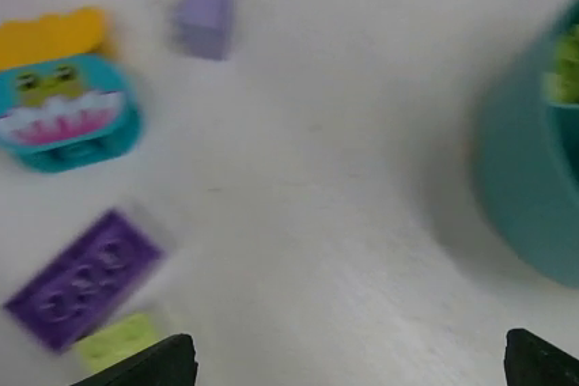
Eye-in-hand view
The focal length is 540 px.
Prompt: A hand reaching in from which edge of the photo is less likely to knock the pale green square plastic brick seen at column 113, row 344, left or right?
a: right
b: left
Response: a: right

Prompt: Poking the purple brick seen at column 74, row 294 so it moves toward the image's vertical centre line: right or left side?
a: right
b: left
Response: b: left

